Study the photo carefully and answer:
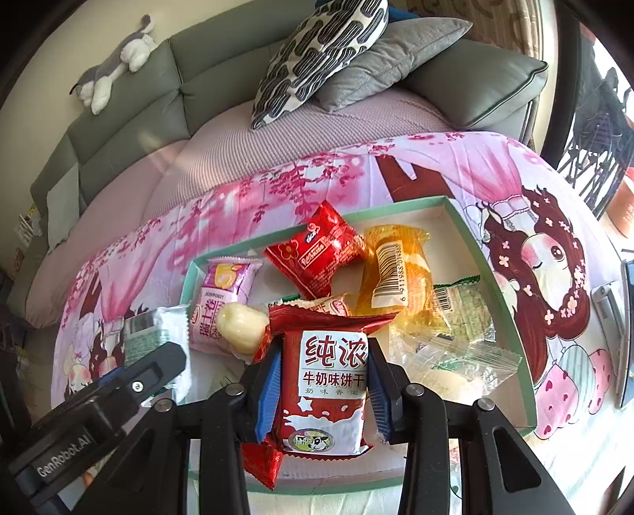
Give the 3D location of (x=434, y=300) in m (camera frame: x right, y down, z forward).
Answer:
(0.083, 0.015, 0.164)

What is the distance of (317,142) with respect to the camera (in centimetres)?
37.8

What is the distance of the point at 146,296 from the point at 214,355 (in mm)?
174

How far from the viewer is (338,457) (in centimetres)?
9.2

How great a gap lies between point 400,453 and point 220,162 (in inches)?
20.84

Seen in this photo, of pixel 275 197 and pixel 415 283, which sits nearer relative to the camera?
pixel 415 283

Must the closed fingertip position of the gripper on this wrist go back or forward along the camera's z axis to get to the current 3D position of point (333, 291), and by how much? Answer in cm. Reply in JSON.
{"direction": "forward", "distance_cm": 8.7}

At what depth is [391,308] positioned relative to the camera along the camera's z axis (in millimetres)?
157

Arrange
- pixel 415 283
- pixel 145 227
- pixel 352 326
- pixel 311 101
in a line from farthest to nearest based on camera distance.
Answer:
pixel 311 101
pixel 145 227
pixel 415 283
pixel 352 326

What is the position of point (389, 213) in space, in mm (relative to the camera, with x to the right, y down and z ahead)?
(68, -66, 232)

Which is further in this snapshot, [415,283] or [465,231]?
[465,231]

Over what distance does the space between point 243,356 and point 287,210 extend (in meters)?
0.188

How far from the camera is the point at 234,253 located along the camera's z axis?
254mm

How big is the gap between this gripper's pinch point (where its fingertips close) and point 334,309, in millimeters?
48

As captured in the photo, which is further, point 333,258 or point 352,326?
point 333,258

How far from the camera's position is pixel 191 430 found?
63 mm

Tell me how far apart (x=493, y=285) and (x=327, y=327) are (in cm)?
15.0

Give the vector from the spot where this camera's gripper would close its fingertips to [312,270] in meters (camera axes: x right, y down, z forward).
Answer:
(-0.009, -0.044, 0.075)

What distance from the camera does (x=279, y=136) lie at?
40.9 cm

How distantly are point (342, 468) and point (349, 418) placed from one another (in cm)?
10.0

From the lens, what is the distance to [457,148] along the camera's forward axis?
11.53 inches

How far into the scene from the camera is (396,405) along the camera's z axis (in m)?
0.071

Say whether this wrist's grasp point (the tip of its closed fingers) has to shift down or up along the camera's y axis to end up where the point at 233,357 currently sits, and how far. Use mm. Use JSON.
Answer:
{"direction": "down", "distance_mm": 37}

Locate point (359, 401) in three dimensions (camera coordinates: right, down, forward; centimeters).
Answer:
(1.7, 5.3, 9.6)

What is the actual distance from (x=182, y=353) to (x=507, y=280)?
26.9 centimetres

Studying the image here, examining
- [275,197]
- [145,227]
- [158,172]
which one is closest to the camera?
[275,197]

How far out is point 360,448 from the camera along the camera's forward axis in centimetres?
9.3
